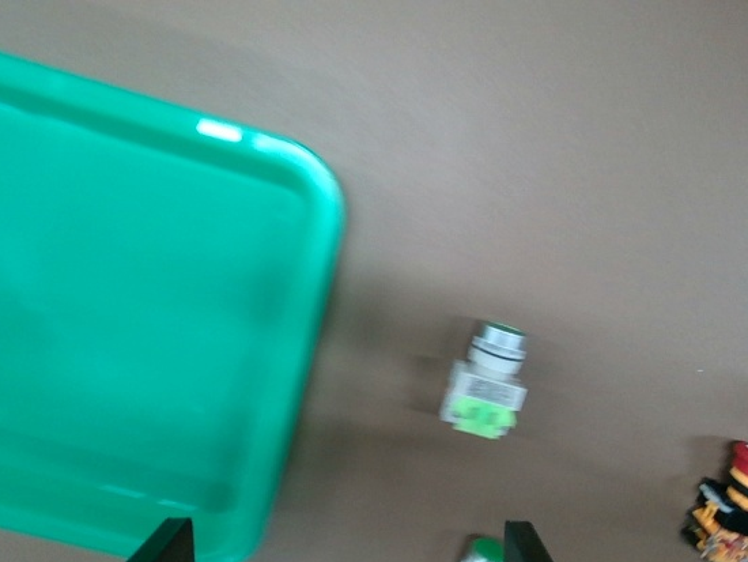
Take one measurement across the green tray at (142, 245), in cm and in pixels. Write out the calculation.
Physical size ≈ 26.3 cm
Edge pixels: (49, 538), (152, 100)
Size in pixels = √((152 - 49)² + (538 - 100)²) = 450 px
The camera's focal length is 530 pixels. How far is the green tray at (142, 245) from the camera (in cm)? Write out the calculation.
Depth = focal length · physical size / size in pixels = 530 · 26.3 / 450 = 31.0 cm
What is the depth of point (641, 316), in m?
0.319
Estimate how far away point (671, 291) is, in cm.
31.6
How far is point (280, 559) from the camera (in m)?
0.356
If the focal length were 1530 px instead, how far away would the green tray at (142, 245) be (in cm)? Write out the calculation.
Depth = focal length · physical size / size in pixels = 1530 · 26.3 / 450 = 89.4 cm
